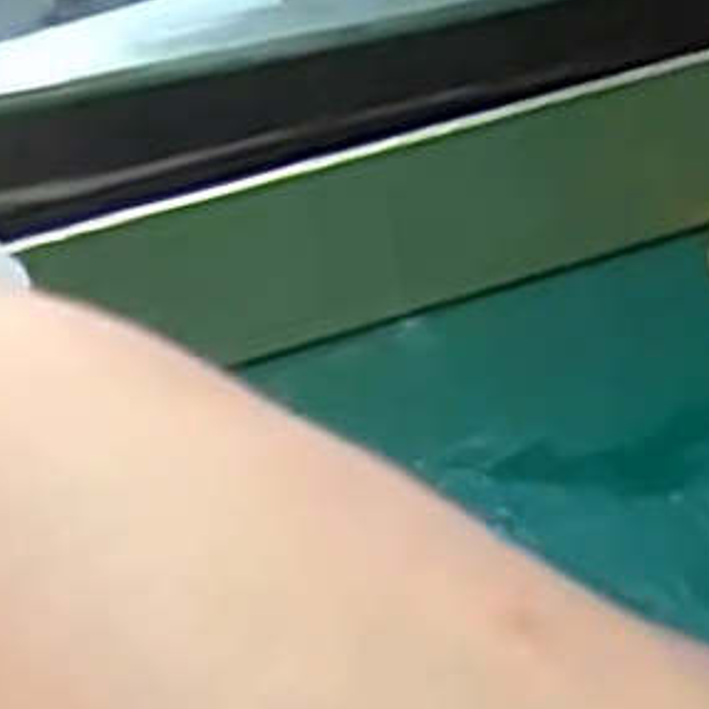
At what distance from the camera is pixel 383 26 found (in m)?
0.342

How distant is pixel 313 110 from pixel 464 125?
3.1 centimetres

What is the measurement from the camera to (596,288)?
14.43 inches

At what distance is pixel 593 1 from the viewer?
35.0cm

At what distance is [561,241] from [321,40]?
7.1 centimetres

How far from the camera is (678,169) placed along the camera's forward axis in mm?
369

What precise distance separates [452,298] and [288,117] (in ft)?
0.175

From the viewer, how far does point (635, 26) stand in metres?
0.353

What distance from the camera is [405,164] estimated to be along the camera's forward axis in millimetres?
351

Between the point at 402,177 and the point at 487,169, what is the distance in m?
0.018

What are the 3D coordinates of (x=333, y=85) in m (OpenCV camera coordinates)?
(-0.004, -0.054, 0.352)

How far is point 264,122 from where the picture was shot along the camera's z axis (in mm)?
353

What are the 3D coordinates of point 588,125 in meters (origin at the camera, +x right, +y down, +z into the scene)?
(0.048, -0.047, 0.358)

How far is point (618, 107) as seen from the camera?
357mm

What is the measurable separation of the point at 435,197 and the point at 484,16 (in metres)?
0.038

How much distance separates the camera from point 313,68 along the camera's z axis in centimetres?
34.6

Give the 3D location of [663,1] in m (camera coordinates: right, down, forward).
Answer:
(0.063, -0.072, 0.353)
